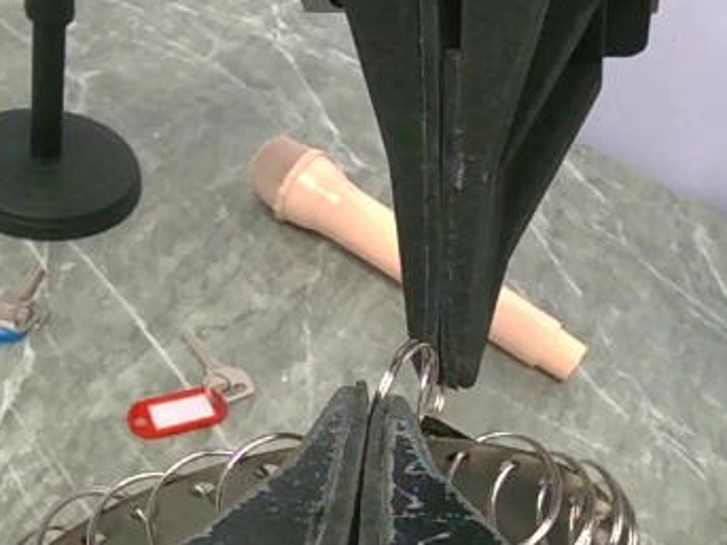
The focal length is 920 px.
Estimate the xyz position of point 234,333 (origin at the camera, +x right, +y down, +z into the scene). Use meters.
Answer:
(-0.071, 0.034, 0.510)

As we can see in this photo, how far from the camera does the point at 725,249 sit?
27.69 inches

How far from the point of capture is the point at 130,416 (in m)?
0.45

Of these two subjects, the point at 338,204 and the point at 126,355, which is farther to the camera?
the point at 338,204

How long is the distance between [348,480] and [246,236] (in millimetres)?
477

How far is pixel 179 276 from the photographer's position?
0.53 meters

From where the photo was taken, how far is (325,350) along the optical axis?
1.699 feet

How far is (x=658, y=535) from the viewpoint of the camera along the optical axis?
1.565 feet

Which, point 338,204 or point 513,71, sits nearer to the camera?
point 513,71

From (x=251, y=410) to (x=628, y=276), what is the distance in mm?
306

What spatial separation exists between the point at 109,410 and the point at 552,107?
1.066ft

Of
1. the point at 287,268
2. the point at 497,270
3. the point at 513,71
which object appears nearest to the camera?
the point at 513,71

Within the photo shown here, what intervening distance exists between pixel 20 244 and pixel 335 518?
0.47 m

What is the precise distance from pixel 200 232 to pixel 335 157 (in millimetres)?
136

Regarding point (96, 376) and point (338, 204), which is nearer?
point (96, 376)

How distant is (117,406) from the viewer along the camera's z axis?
0.46m

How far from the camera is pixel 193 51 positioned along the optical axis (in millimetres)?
715

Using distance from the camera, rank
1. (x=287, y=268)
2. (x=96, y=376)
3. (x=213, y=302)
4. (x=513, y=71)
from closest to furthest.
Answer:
(x=513, y=71) < (x=96, y=376) < (x=213, y=302) < (x=287, y=268)

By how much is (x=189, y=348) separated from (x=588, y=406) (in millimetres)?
233

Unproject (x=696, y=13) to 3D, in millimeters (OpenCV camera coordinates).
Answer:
(260, -202, 707)

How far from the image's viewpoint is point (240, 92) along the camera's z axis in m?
0.69

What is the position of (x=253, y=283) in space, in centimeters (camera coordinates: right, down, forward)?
(-6.4, 0.7, 54.2)

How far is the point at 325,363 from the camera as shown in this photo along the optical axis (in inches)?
20.10
